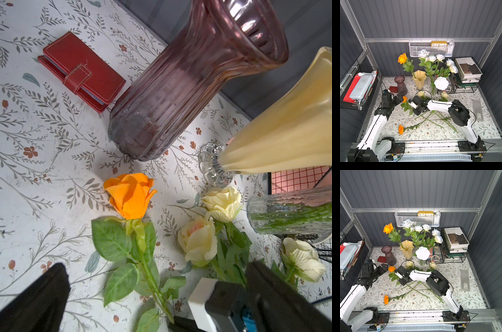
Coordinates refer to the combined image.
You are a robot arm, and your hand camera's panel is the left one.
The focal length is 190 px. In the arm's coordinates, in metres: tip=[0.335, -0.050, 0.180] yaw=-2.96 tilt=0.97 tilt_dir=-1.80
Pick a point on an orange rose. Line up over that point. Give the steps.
Orange rose: at (129, 195)
Where the gripper would land: (88, 258)
Error right in the picture ≈ 0.029 m
Error up in the picture ≈ 0.064 m
Picture right, in the arm's axes = (cos(yaw), sin(yaw)) = (cos(-2.96), sin(-2.96)) = (-0.984, -0.181)
Picture up, in the arm's axes = (-sin(yaw), cos(yaw)) = (0.181, -0.984)
Move = error right * picture right + error up * picture up = 0.029 * (-0.984, -0.181) + 0.064 * (0.181, -0.984) = (-0.017, -0.068) m
New position = tip + move = (0.335, -0.050) + (-0.017, -0.068) = (0.318, -0.118) m
Distance to move = sqrt((-0.017)^2 + (-0.068)^2) = 0.070 m
Lined up before the move (within 0.02 m)? 0.070 >= 0.02, so no
